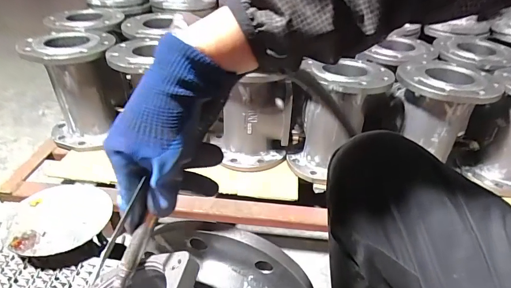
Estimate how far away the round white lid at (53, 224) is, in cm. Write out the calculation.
Edges: (9, 232), (112, 206)
Real size ≈ 18.2 cm
Apparent size = √((112 - 9)² + (232 - 206)²) = 106 px
Focal length ≈ 340 px
Distance = focal length · real size / apparent size = 340 · 18.2 / 106 = 58.4 cm
